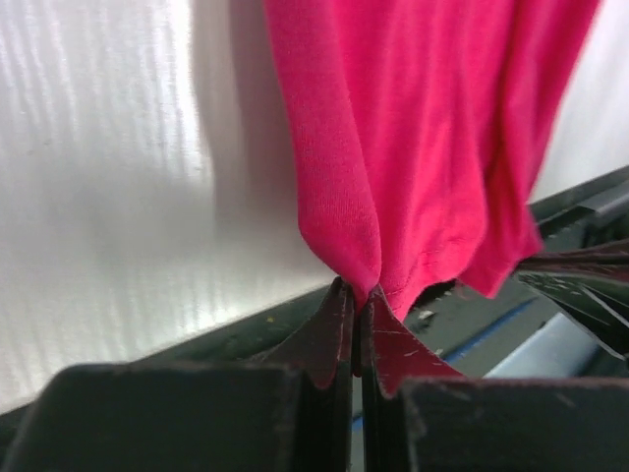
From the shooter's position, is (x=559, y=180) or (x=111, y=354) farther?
(x=559, y=180)

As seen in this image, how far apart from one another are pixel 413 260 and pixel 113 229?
0.393 ft

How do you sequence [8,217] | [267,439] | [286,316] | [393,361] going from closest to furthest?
[267,439], [393,361], [8,217], [286,316]

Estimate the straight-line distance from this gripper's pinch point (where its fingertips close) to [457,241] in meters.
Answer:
0.08

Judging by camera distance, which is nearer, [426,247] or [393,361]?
[393,361]

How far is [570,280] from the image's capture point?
0.747ft

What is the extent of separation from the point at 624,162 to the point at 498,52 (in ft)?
1.00

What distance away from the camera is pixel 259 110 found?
0.13m

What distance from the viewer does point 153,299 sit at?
0.13m

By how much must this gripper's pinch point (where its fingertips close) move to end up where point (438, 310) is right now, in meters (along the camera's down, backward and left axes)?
(0.026, -0.107, -0.062)

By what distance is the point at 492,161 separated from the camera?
0.21 m

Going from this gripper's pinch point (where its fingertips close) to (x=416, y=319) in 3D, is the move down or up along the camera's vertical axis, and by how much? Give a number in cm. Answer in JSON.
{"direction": "down", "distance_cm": 2.9}

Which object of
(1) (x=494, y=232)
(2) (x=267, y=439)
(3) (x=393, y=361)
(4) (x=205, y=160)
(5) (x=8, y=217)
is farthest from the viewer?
(1) (x=494, y=232)

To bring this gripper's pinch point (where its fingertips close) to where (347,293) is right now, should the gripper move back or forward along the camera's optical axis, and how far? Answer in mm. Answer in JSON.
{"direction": "back", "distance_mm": 21}

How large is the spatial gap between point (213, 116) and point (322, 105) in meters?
0.03

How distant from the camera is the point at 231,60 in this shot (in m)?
0.12

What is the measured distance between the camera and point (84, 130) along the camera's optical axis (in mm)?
102

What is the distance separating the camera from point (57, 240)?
109 mm

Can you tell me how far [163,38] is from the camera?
4.10 inches

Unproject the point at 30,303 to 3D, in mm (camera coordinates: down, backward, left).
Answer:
(17, -111, 70)

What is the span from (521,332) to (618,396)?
15.35 inches

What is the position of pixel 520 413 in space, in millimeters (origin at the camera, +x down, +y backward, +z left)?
(13, -30, -15)

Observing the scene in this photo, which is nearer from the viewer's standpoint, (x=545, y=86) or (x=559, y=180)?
(x=545, y=86)

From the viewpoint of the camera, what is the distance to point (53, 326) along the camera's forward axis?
11.7cm

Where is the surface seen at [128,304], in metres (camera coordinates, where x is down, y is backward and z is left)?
(0.020, -0.128, 0.053)

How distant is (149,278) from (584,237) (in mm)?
399
